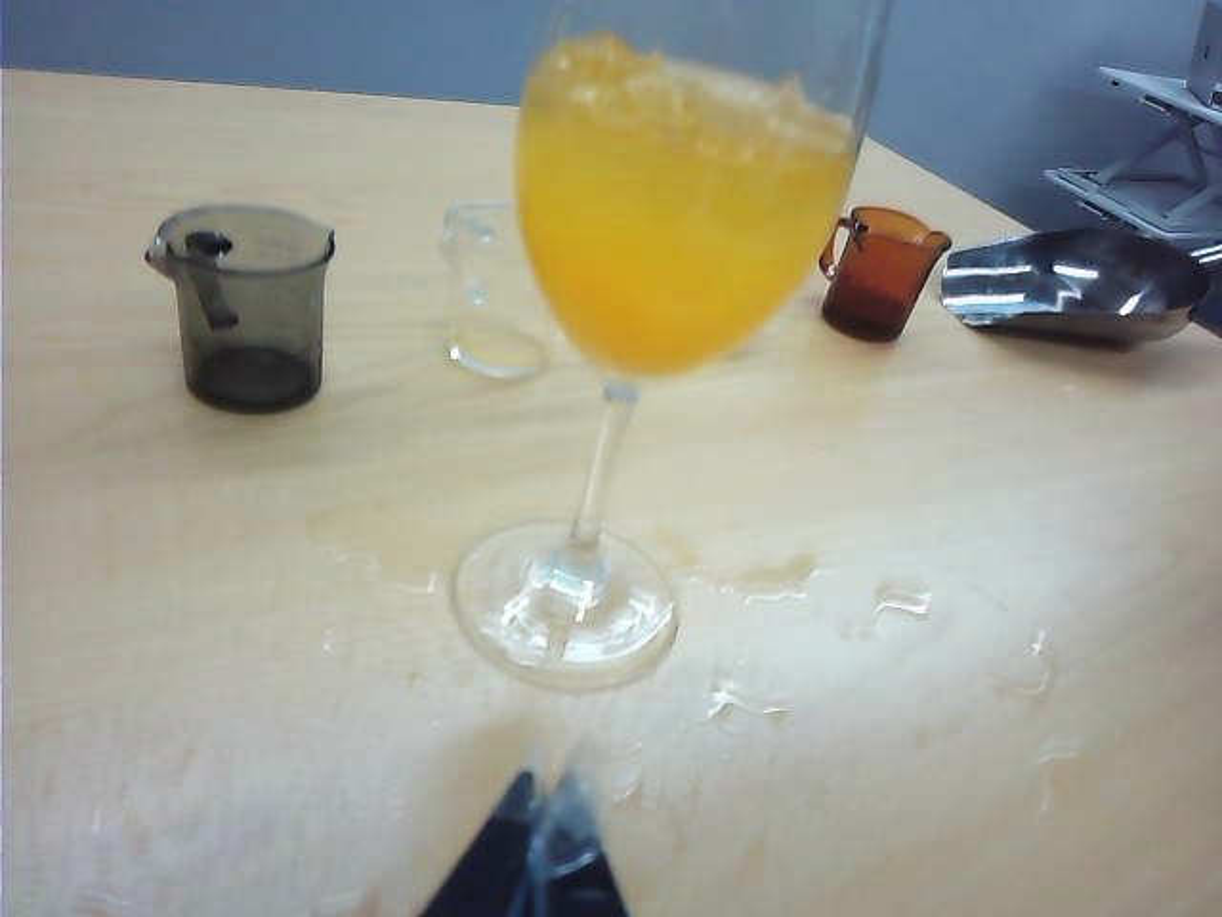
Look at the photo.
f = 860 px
The width of the orange juice is 6.9 centimetres.
Measured from the camera, the orange juice is 17.1 centimetres away.
The cup seen at (888, 256) has a depth from the camera of 48.0 centimetres.
